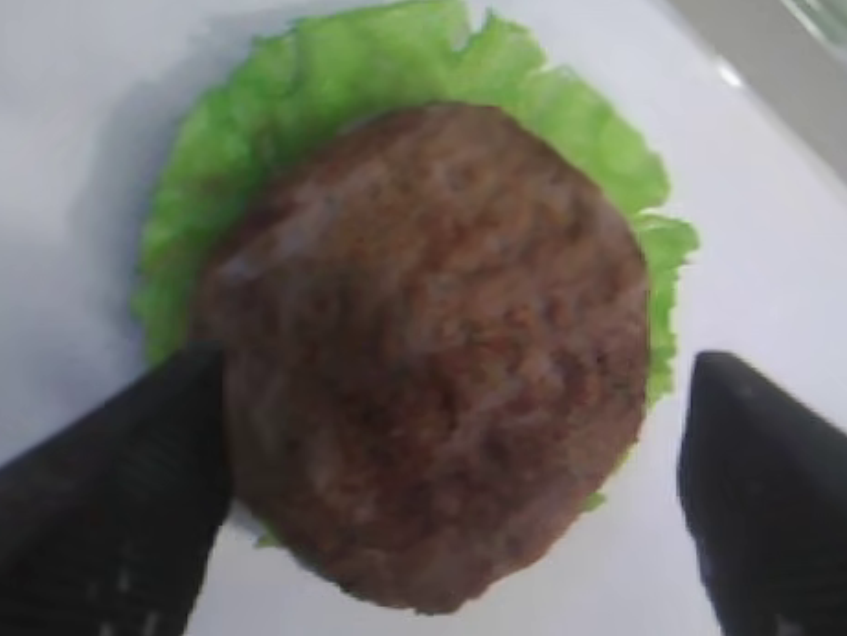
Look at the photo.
[request] Is the patty beyond where the jaws end up after a 2 centimetres advance along their pointing direction?
[reply] Yes.
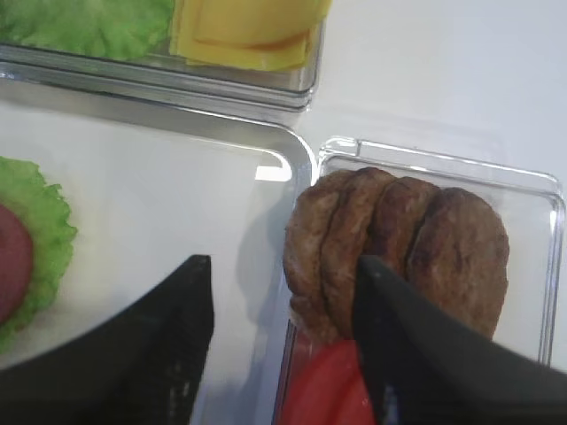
[request] Is the patty at [343, 245] beyond where the jaws end up after a 20 centimetres advance along their pointing direction?
[reply] No.
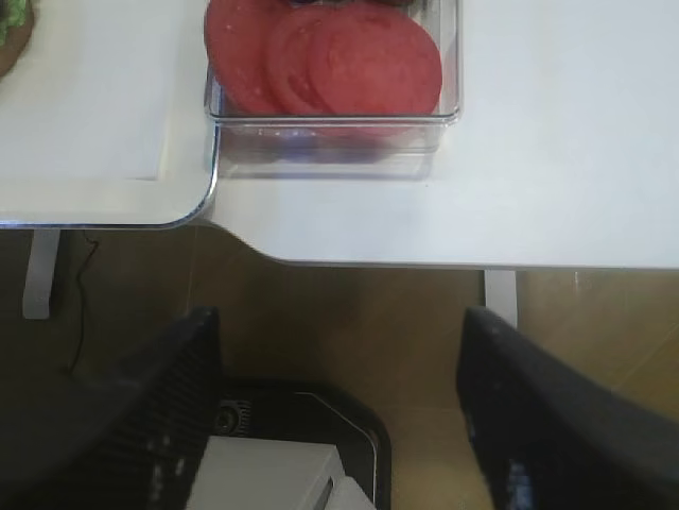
[request] Is the hamburger beyond where the jaws end up after a 10 centimetres advance along their pointing direction?
[reply] Yes.
